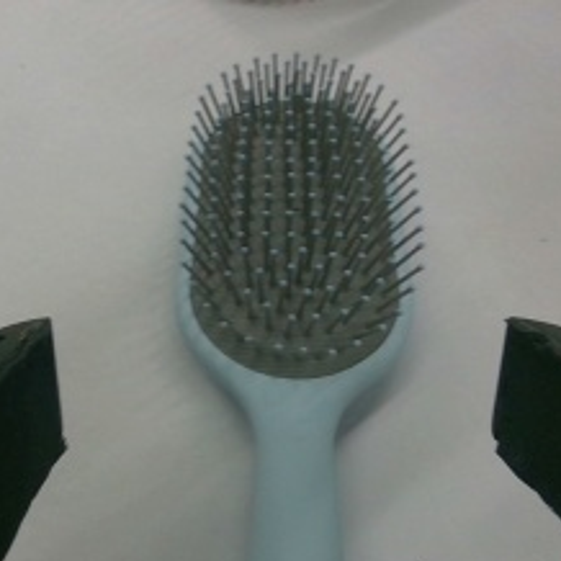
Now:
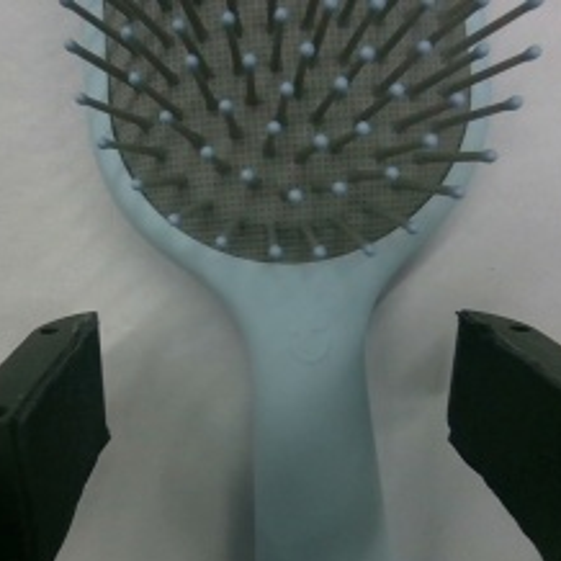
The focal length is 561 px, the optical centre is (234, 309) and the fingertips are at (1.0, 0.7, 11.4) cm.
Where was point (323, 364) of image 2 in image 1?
[307, 443]
